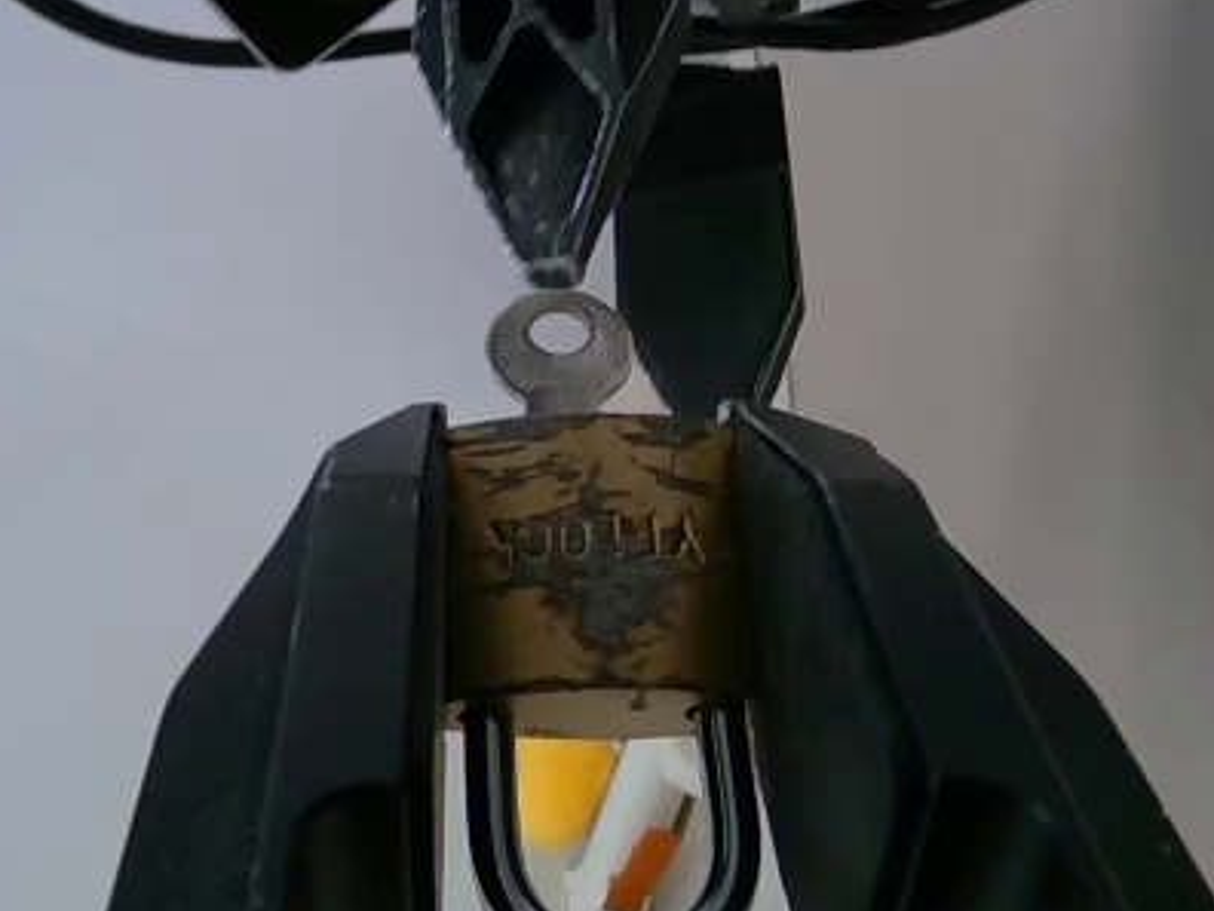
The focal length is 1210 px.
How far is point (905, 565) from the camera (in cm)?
7.1
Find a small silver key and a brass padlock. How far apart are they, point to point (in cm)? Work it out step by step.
Small silver key: at (562, 381), depth ~ 10.1 cm
Brass padlock: at (596, 611), depth ~ 8.6 cm
Offset in the image plane ~ 1.7 cm
Depth offset = 10.1 - 8.6 = 1.5 cm
Straight-line distance = sqrt(offset in the image plane**2 + depth offset**2) = sqrt(1.7**2 + 1.5**2) = 2.3 cm
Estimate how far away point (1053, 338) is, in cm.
28.7
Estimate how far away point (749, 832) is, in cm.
8.6
